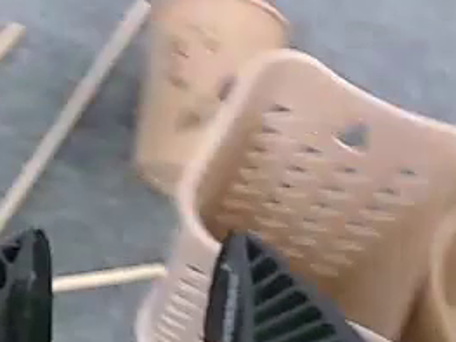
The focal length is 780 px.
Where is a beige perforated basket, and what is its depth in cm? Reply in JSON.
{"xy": [340, 176], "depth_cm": 28.0}
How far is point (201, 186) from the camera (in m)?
0.244
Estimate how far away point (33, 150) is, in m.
0.398
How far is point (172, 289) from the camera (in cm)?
27.5
